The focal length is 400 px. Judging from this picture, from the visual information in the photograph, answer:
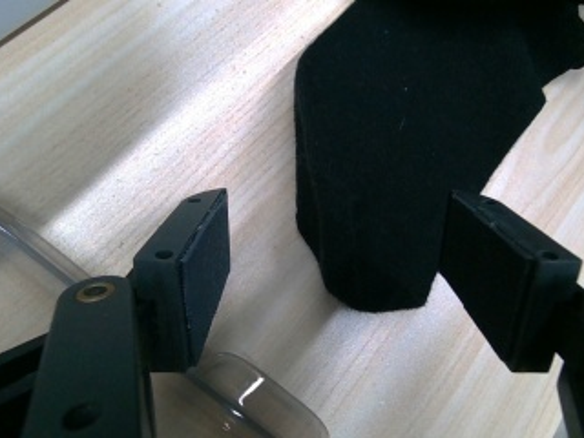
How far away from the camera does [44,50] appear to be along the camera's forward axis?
11.5cm

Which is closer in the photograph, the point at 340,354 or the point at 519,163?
the point at 340,354

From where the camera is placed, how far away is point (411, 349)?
0.423 ft

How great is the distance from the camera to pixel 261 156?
127 millimetres

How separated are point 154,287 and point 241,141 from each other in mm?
67

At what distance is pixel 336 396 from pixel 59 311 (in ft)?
0.28

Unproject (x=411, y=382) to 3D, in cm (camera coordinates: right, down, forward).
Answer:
(3.9, 5.3, 12.7)

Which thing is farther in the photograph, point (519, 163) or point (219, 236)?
point (519, 163)

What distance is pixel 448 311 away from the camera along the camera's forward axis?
135mm

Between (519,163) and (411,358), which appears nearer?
(411,358)

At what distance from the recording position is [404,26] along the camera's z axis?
0.14 metres

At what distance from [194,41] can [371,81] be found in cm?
6.0

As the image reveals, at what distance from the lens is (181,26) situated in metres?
0.13

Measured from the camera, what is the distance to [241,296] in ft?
0.39

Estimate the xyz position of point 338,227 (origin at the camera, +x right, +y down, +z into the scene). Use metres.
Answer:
(0.015, 0.003, 0.127)

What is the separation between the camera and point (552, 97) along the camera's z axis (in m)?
0.17

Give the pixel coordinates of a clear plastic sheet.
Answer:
(35, 247)

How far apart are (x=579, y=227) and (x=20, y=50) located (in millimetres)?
206
